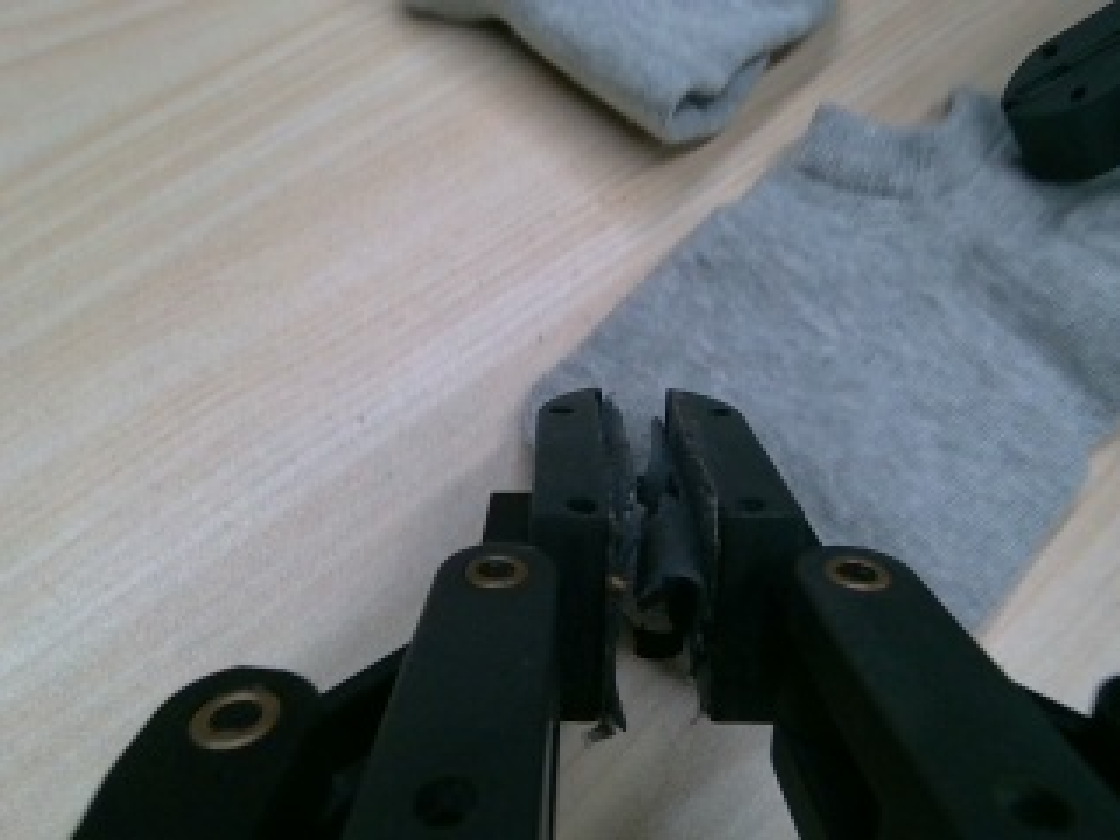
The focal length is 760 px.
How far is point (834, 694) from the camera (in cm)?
6.2
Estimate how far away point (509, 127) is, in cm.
15.9
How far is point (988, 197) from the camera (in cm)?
15.2
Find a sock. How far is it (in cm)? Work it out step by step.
Position in the image: (932, 306)
Endpoints: (740, 204), (1075, 485)
Size in pixels = sqrt((1075 - 740)^2 + (485 - 204)^2) = 437 px
True size: about 7.9 cm
Distance = focal length * true size / size in pixels = 760 * 7.9 / 437 = 13.7 cm
